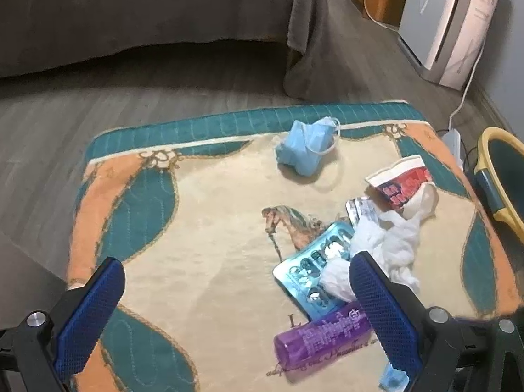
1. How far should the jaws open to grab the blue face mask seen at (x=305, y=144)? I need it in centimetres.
Close to 5.0 centimetres.
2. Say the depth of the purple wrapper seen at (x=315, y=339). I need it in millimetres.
Looks like 188 millimetres.
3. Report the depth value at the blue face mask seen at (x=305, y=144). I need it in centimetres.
Approximately 31.4 centimetres.
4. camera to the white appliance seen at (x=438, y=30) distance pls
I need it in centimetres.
Around 76.8 centimetres.
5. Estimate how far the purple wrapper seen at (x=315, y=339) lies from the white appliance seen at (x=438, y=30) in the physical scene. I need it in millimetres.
Estimated: 1146 millimetres.
